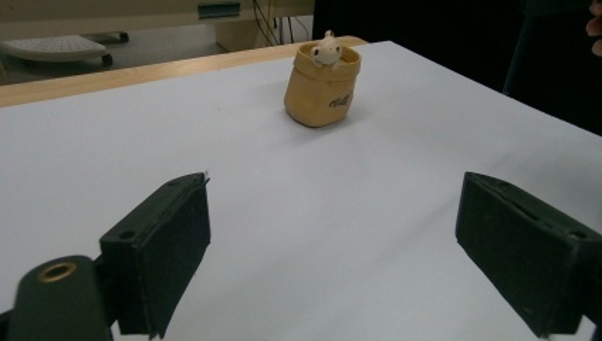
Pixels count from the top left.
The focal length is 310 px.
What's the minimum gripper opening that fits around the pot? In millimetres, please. 74
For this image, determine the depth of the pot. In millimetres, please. 332
